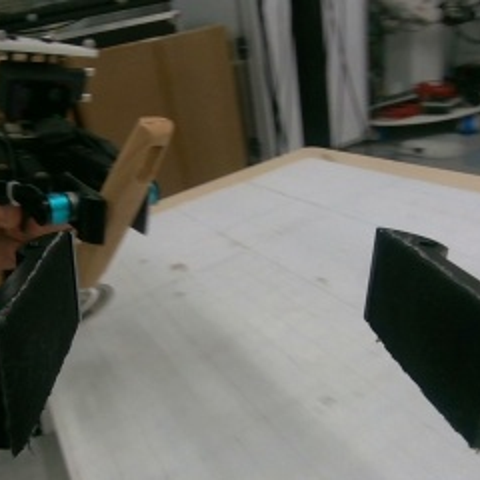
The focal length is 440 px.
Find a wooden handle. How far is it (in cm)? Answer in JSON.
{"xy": [135, 167], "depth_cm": 18.3}
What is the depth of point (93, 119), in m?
1.841
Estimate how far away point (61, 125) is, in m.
0.281
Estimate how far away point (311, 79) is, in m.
1.469
